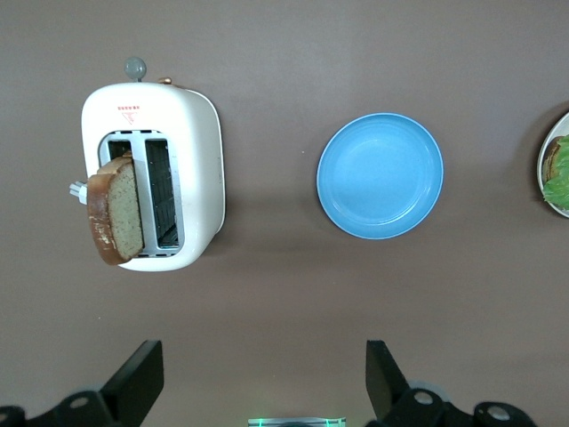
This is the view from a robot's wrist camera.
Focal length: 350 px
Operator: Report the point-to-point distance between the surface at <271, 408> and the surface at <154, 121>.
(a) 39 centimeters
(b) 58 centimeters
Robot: (b)
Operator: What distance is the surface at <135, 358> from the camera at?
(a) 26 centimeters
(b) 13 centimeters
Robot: (b)
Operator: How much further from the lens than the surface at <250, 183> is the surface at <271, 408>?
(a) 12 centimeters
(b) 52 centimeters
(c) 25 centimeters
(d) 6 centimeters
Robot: (a)
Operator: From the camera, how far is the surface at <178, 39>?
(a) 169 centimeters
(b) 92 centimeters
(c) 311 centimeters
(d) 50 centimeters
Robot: (d)
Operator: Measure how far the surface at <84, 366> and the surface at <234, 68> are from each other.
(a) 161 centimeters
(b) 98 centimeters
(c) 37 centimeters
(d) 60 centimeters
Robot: (d)
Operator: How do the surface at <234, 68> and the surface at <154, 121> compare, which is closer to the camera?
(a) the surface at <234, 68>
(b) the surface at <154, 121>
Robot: (b)
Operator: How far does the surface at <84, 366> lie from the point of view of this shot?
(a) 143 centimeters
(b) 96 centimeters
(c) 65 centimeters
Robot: (c)
